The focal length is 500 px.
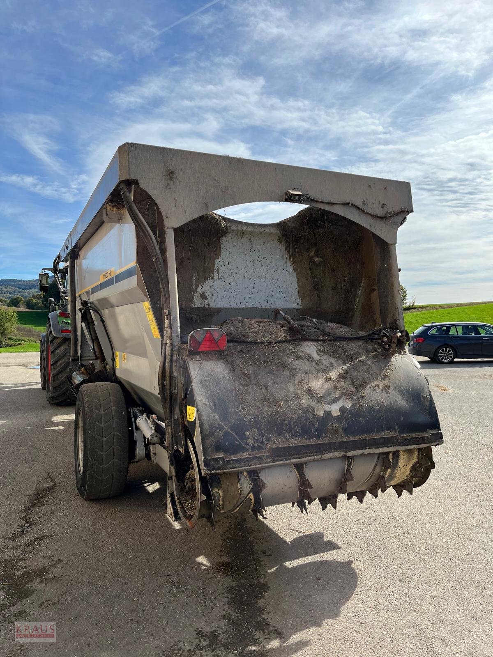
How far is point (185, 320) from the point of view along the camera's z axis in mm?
4559

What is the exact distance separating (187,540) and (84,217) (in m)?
3.29

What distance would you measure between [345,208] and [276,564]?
270 cm

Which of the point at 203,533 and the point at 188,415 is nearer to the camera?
the point at 188,415

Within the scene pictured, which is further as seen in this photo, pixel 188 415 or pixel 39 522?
pixel 39 522

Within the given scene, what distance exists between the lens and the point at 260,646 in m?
2.50

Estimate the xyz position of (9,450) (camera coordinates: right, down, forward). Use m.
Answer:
(-2.89, 1.49, 6.06)

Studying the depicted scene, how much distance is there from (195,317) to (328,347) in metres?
1.52

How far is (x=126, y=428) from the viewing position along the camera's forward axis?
14.0 feet

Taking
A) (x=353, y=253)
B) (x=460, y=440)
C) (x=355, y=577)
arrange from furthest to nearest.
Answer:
(x=460, y=440) → (x=353, y=253) → (x=355, y=577)

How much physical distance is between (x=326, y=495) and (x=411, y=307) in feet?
203

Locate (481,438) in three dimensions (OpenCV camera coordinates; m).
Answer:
(3.08, 1.45, 6.51)

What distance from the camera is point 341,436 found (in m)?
3.11

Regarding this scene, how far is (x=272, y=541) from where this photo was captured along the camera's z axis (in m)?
3.68

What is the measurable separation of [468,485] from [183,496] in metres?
3.07

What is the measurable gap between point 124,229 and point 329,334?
1.81 metres

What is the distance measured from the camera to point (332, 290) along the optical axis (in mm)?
5074

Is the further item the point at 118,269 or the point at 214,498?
the point at 118,269

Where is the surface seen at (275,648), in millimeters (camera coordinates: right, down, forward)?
(145, 1605, 2494)

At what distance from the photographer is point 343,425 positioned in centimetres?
315

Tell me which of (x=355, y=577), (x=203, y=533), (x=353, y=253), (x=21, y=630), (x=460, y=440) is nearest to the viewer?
(x=21, y=630)

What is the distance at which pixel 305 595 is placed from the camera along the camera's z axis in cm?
296

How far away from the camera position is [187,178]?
3.39 meters
